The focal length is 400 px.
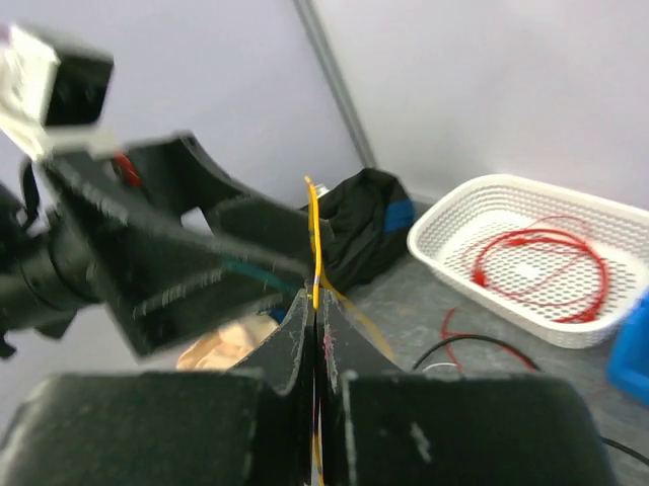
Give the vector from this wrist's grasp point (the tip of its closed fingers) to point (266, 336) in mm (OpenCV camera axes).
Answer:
(-110, 164, 641)

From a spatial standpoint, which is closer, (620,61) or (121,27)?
(620,61)

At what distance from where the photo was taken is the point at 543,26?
514 mm

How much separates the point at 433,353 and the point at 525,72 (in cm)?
44.5

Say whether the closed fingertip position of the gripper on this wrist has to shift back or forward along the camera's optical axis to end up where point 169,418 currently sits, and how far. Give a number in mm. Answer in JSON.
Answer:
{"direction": "back", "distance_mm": 118}

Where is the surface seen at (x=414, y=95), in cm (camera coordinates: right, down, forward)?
(17.6, -28.6, 76.0)

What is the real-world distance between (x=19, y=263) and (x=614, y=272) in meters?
0.72

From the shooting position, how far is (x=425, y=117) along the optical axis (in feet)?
2.56

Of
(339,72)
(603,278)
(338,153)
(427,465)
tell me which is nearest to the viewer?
(427,465)

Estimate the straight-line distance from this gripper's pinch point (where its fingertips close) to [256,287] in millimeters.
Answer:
42

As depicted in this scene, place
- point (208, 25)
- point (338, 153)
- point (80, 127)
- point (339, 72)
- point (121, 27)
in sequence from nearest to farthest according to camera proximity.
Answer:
point (80, 127) < point (121, 27) < point (208, 25) < point (339, 72) < point (338, 153)

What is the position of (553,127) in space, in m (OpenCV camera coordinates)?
(0.352, -0.179, 0.599)

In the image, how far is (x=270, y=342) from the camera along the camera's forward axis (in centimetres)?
9.4

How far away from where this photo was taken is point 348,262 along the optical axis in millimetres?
744

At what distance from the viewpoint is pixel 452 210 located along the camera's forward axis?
2.504 ft

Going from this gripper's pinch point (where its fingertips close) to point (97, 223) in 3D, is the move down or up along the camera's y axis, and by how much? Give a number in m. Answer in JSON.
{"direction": "up", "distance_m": 0.030}

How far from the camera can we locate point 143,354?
0.18m

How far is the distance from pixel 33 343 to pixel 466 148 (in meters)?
0.85

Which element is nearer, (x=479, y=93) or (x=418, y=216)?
(x=479, y=93)

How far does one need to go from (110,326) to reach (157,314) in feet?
2.16

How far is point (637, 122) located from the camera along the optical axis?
508 millimetres

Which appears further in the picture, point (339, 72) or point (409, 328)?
point (339, 72)

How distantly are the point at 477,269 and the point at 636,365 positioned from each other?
10.73 inches

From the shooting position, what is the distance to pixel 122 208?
0.537 feet

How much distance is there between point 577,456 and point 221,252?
162 millimetres

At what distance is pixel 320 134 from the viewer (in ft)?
2.99

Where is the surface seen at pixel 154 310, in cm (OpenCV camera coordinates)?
(-7.8, 3.1, 18.2)
